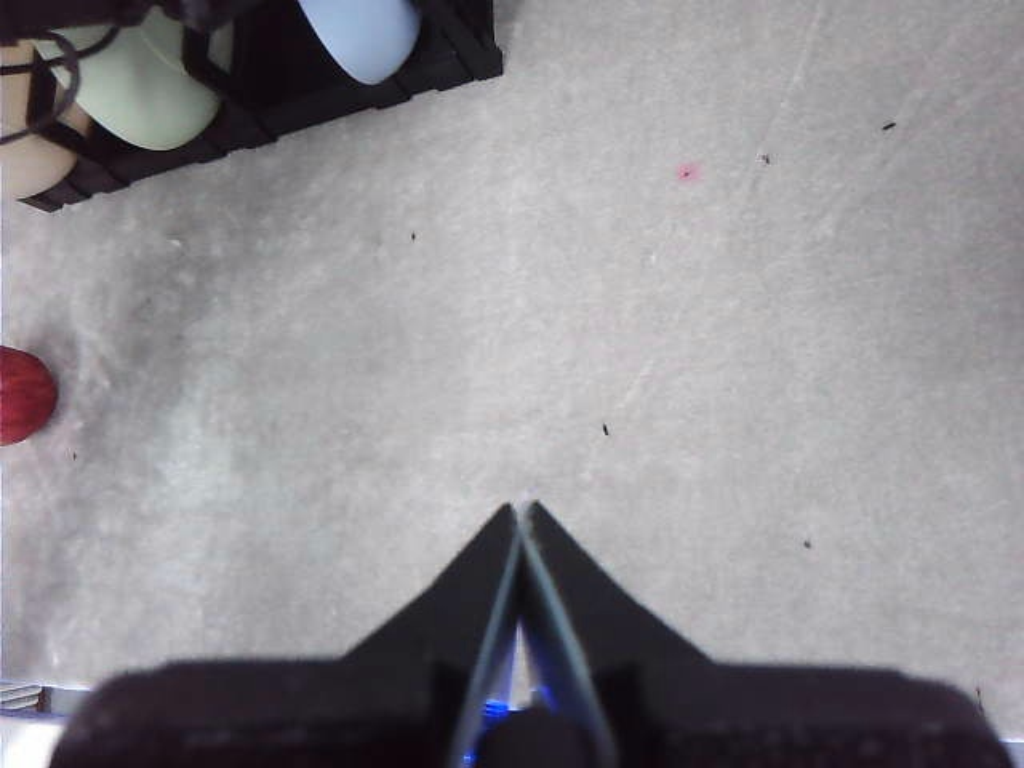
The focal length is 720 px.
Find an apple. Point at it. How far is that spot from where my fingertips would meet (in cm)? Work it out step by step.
Where the fingertips would meet: pixel (523, 520), depth ≈ 13.4 cm
Apple: pixel (26, 383), depth ≈ 49.3 cm
Ahead = object depth − fingertip depth = 49.3 − 13.4 = 35.9 cm
Right of the fingertips ≈ -33.9 cm
Down from the fingertips ≈ -2.5 cm
Total distance = √(ahead² + right² + down²) = √(35.9² + (-33.9)² + (-2.5)²) = 49.4 cm
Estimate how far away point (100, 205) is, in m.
0.541
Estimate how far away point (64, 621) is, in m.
0.484
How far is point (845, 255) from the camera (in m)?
0.318
